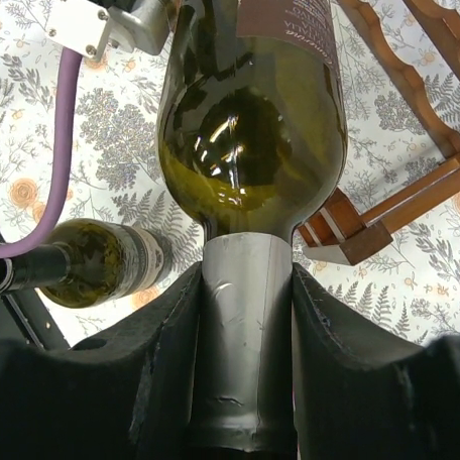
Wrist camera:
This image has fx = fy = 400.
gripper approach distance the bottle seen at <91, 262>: 8.8cm
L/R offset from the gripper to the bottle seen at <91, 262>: 11.8cm to the left
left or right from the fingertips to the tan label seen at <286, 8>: right
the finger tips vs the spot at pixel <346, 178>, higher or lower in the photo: lower
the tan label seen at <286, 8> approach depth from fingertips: 7.3cm
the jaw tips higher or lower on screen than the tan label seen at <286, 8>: lower
